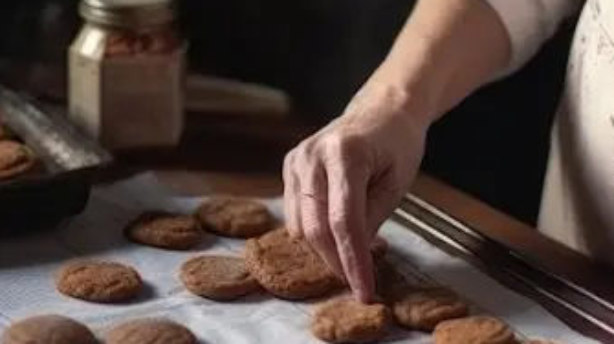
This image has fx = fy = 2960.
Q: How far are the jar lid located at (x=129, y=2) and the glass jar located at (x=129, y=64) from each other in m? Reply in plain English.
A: Somewhere around 0.04 meters.
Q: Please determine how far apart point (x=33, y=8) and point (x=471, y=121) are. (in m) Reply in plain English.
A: Roughly 0.36 meters.
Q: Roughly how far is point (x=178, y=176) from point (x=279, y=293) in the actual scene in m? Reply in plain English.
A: Somewhere around 0.23 meters.
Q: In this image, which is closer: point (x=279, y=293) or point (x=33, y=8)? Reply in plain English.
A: It looks like point (x=279, y=293) is nearer.
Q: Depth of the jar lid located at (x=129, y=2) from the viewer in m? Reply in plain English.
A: About 2.05 meters from the camera.
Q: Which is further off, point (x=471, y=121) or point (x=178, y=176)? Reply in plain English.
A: My answer is point (x=471, y=121).
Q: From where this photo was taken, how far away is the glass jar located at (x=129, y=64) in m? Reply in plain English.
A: I'd estimate 2.06 meters.
